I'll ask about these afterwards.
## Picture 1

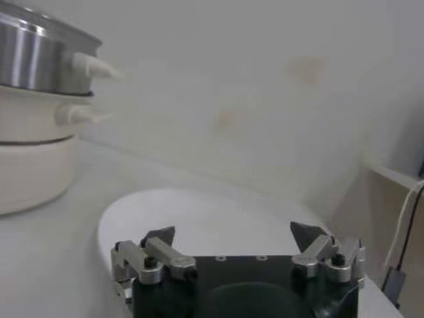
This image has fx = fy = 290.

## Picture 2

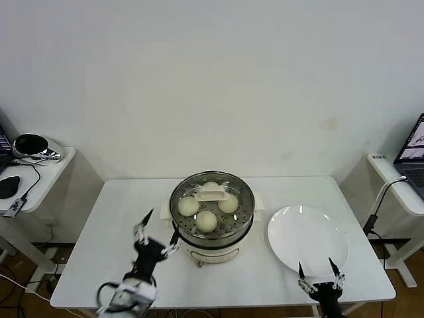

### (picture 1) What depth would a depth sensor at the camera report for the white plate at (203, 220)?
approximately 46.0 cm

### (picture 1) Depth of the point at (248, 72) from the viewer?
approximately 67.5 cm

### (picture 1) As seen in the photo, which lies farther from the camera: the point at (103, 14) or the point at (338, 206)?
the point at (338, 206)

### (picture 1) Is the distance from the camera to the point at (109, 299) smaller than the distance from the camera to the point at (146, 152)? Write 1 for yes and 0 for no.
1

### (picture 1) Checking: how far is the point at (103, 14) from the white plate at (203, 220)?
approximately 50.8 cm

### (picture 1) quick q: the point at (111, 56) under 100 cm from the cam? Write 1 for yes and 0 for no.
1

